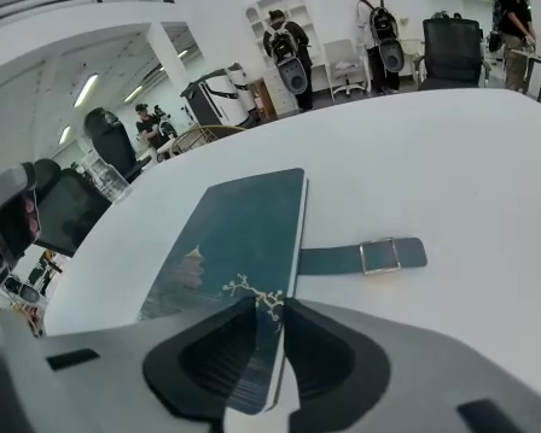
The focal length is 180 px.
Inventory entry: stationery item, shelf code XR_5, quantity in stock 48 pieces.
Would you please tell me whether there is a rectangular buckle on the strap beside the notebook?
Yes, there is a rectangular buckle on the strap.

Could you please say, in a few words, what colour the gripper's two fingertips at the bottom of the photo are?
Black

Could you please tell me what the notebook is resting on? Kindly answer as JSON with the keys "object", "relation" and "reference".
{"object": "notebook", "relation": "on", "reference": "white table"}

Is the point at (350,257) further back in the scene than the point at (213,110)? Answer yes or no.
no

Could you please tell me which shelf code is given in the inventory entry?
The shelf code in the entry is XR_5.

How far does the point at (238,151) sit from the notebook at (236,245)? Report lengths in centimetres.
25

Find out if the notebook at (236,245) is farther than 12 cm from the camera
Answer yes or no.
yes

